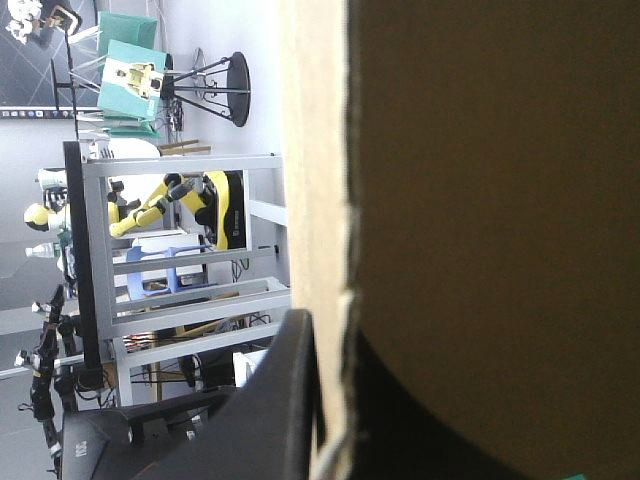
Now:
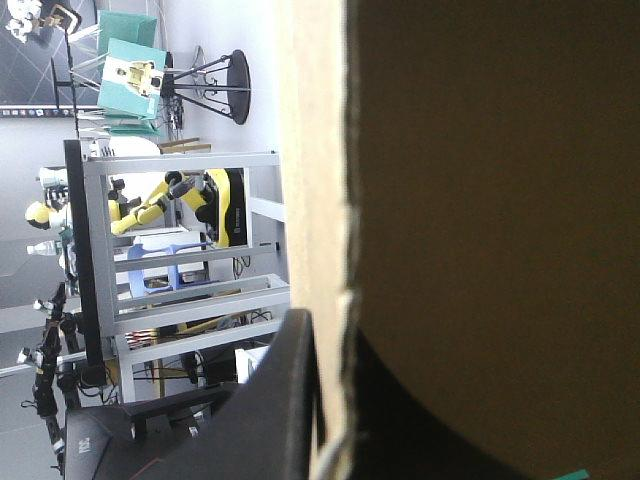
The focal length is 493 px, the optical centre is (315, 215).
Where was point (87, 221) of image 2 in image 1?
[86, 223]
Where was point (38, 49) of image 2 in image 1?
[38, 50]
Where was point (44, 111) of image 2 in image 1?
[44, 112]
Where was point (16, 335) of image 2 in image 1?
[14, 337]
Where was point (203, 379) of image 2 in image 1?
[201, 383]
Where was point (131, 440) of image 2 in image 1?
[128, 444]
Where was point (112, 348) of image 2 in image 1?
[110, 351]
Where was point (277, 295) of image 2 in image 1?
[276, 298]
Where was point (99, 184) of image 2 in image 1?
[98, 186]
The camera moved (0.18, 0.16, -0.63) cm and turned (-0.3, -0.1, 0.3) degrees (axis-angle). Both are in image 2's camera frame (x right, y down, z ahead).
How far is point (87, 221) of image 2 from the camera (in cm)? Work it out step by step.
Match in image 1: (86, 223)
Lens distortion: small
Without the rotation = (86, 223) rotated by (0.3, 0.1, -0.3) degrees = (87, 222)
Shift in y = 222 - 221 = 1 px, too small to triangulate
Depth by eye ≈ 167.0 cm
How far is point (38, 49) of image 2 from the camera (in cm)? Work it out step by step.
Match in image 1: (38, 50)
Lens distortion: small
Without the rotation = (38, 50) rotated by (0.3, 0.1, -0.3) degrees = (38, 49)
Shift in x = 38 - 38 = 0 px, too small to triangulate
Depth by eye ≈ 432.5 cm
